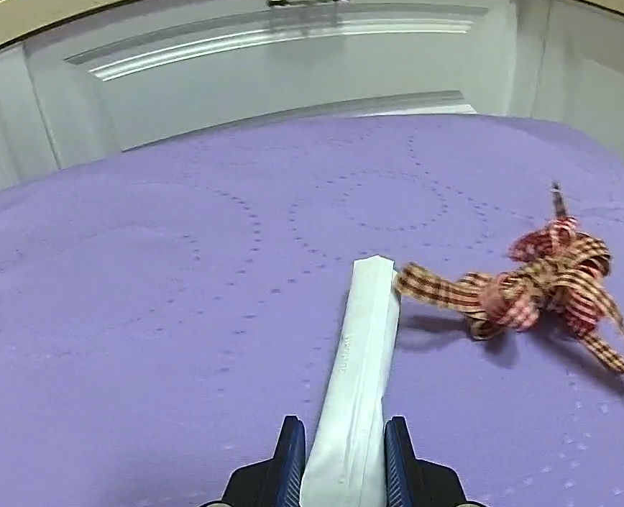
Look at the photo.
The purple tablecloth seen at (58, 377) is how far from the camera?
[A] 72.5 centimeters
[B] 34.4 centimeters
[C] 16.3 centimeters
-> [C] 16.3 centimeters
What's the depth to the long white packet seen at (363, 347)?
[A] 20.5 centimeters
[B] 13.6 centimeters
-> [B] 13.6 centimeters
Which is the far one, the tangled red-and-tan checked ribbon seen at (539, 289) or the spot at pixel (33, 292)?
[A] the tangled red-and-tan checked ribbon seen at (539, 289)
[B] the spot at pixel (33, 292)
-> [B] the spot at pixel (33, 292)
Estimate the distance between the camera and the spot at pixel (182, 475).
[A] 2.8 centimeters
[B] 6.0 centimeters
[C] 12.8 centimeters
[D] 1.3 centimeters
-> [C] 12.8 centimeters
